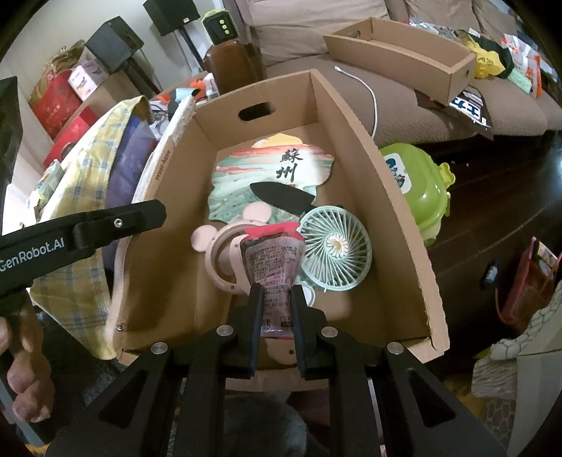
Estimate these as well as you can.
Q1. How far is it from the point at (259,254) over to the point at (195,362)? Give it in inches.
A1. 3.6 inches

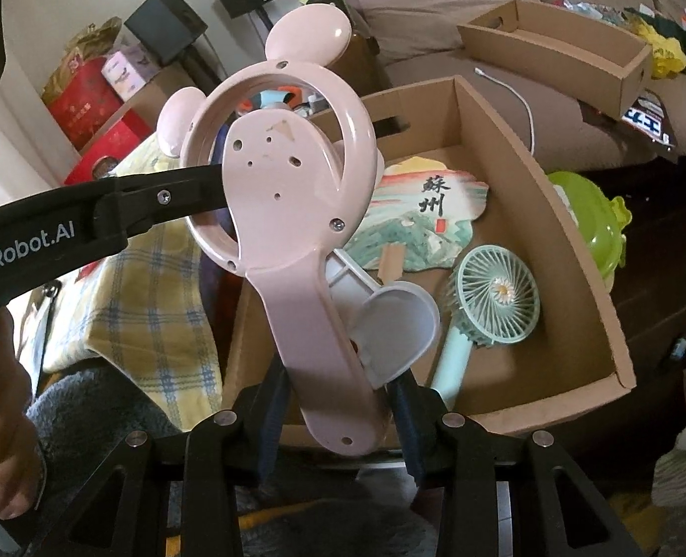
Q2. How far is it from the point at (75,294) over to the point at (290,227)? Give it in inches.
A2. 9.2 inches

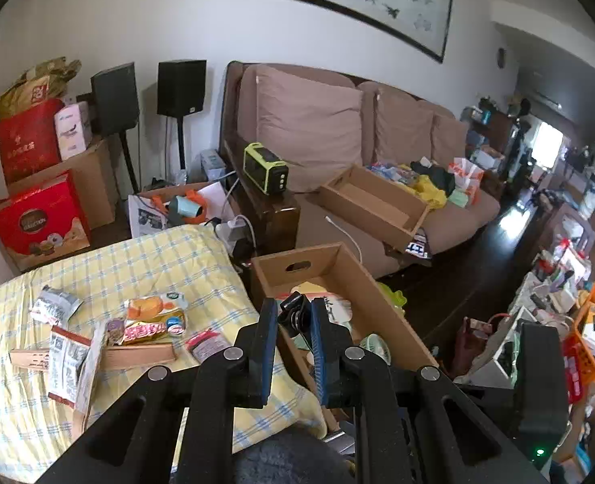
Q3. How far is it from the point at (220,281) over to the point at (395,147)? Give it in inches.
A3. 48.6 inches

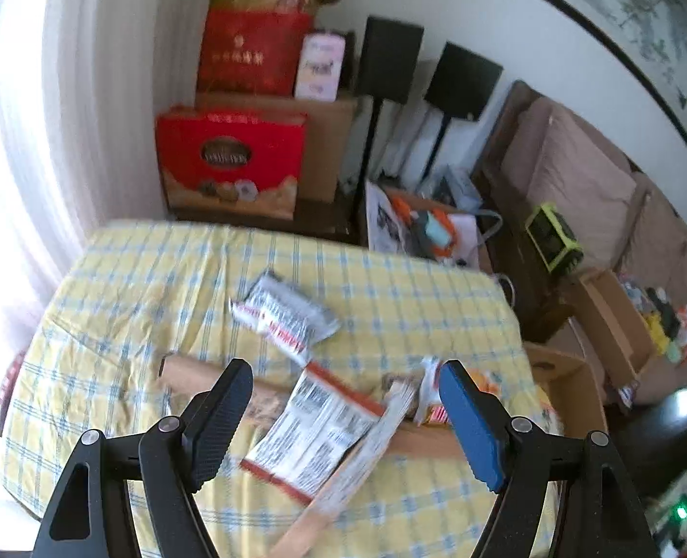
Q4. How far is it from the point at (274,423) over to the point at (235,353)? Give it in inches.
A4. 3.5 inches

